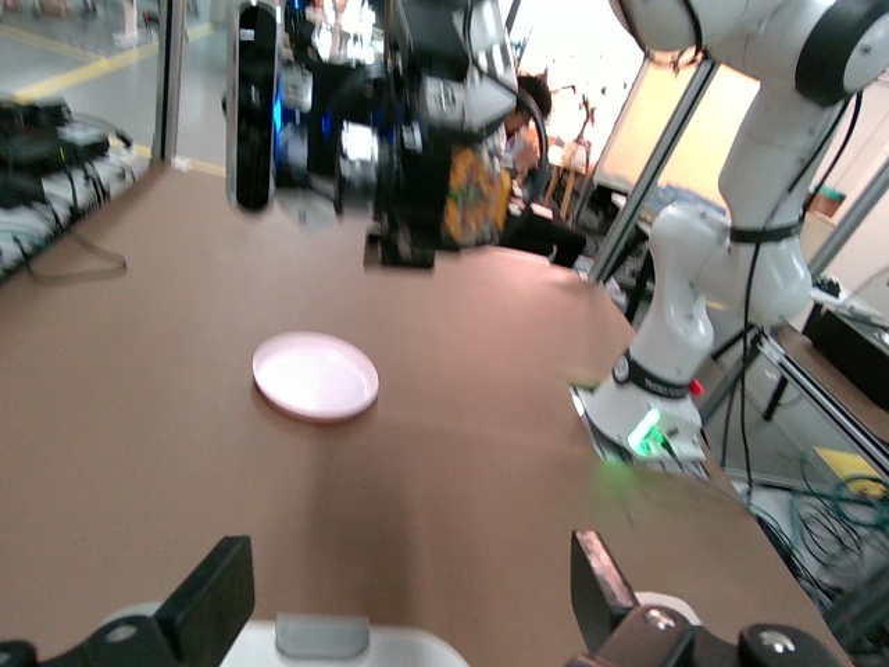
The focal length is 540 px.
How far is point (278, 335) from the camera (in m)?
0.909
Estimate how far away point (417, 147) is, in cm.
30.3
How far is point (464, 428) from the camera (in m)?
0.866
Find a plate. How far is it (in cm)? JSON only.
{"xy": [316, 375], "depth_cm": 83.8}
